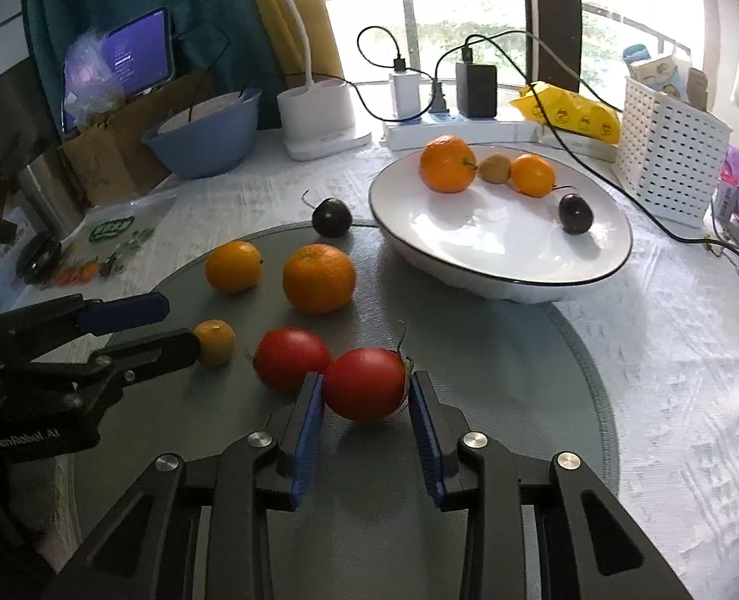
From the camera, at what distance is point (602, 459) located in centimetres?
9.6

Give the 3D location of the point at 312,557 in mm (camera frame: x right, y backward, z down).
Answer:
(-22, -90, 99)

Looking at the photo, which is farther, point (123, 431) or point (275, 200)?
point (275, 200)

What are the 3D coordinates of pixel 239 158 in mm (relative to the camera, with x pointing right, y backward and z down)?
(-161, -340, -175)

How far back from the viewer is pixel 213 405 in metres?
0.14

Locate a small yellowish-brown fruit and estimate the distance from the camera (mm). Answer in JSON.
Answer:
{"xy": [495, 168], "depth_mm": 225}

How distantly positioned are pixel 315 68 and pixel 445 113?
6.99 inches

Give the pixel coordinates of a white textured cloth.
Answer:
(679, 398)

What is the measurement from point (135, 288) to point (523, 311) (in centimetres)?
28.7

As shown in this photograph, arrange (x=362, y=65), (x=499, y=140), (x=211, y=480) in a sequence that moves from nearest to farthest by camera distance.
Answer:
(x=211, y=480) → (x=499, y=140) → (x=362, y=65)

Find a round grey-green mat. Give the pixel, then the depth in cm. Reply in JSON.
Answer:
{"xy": [498, 372], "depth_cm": 13.5}

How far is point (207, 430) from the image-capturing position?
0.428 ft

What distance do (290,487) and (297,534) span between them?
0.195 ft

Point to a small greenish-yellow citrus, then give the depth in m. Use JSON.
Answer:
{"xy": [214, 342], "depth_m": 0.145}

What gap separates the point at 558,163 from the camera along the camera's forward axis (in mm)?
209

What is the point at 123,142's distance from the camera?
11.05 inches

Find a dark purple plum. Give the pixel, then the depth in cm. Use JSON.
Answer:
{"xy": [576, 212], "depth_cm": 17.1}

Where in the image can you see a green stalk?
(408, 366)

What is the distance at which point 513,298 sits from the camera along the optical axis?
13.8cm

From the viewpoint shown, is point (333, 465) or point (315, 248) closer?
point (333, 465)

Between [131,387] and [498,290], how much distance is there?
21.4 centimetres

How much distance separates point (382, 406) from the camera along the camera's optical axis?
0.11m

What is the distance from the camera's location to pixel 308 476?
0.249 ft
